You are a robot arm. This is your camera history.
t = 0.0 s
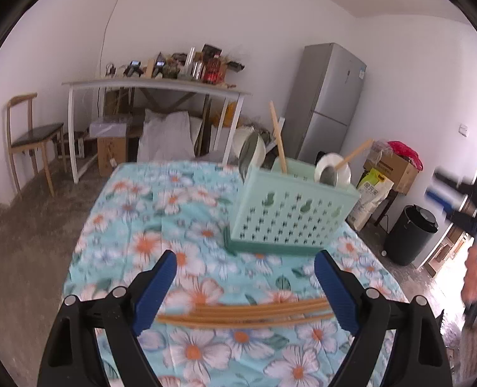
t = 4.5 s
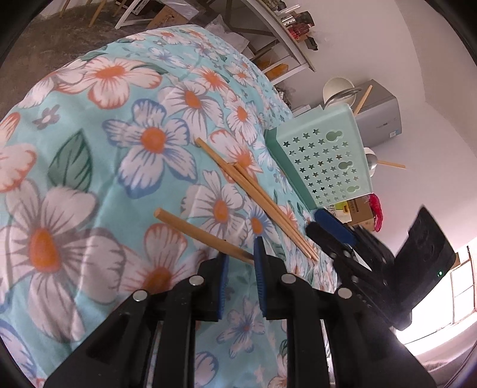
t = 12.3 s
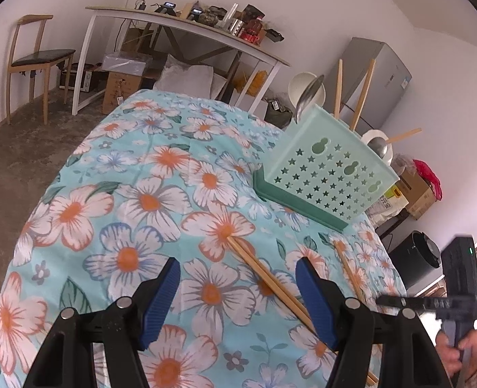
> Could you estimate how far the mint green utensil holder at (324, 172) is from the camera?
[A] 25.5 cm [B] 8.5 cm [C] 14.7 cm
[A] 25.5 cm
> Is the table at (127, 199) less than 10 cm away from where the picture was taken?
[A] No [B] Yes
[A] No
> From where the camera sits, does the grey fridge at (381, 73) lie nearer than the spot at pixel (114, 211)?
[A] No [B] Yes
[A] No
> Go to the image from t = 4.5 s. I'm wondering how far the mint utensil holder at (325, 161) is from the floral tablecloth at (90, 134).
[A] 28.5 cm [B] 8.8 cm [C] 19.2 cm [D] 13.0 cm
[A] 28.5 cm
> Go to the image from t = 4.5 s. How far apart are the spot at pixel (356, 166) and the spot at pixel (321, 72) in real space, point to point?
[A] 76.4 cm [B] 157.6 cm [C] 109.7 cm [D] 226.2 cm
[D] 226.2 cm
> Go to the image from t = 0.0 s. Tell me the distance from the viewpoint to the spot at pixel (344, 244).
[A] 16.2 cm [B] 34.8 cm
[B] 34.8 cm
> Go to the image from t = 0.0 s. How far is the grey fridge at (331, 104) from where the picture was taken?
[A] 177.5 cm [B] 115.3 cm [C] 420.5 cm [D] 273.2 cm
[A] 177.5 cm
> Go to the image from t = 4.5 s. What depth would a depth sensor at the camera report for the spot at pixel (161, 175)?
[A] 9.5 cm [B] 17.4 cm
[A] 9.5 cm
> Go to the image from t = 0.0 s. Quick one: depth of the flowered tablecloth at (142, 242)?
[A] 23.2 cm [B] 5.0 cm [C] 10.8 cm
[A] 23.2 cm
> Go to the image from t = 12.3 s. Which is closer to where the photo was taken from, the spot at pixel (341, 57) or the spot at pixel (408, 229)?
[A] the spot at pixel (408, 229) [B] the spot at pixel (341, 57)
[A] the spot at pixel (408, 229)
